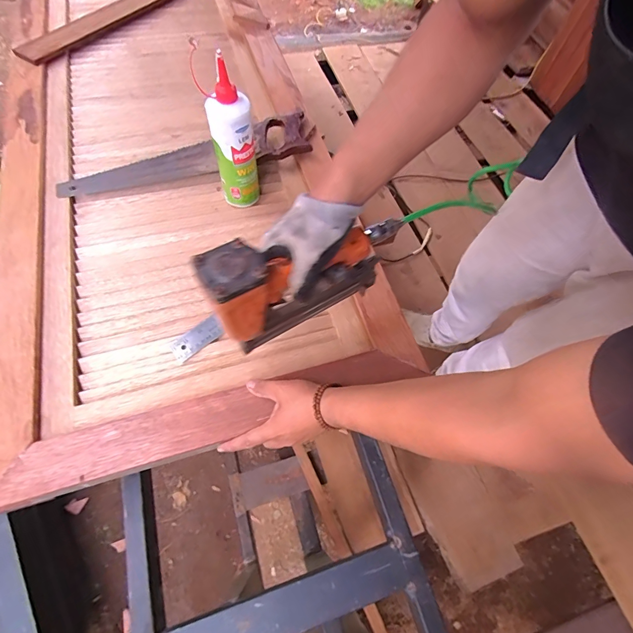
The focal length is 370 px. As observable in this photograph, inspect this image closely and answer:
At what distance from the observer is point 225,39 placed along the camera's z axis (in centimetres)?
94.0

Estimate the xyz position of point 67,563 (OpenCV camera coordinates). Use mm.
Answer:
(-911, 904, 1342)

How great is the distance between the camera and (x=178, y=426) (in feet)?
1.567

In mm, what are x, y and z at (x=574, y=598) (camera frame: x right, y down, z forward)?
(1033, 1129, 1465)

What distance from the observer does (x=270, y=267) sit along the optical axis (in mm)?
377

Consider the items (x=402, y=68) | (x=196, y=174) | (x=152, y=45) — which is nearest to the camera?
(x=402, y=68)

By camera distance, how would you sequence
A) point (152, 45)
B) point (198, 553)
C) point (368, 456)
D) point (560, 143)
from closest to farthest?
point (560, 143)
point (368, 456)
point (152, 45)
point (198, 553)

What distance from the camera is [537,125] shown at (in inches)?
63.42

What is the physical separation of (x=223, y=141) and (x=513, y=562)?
3.542ft

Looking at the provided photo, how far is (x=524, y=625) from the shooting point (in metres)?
1.410

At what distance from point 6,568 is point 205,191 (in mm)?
1367

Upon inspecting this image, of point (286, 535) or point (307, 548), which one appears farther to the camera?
point (286, 535)

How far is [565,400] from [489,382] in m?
0.075

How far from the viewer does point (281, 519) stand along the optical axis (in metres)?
1.531

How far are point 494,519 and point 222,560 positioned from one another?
3.501 ft

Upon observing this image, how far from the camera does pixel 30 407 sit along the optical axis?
0.473 metres

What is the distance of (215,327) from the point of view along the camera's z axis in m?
0.568

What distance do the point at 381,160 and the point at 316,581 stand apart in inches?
21.75

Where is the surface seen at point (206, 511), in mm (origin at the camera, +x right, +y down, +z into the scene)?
(-454, 805, 1510)

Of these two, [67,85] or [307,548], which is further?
[307,548]

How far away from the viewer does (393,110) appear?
1.170ft

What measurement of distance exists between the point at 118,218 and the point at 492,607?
185.6cm
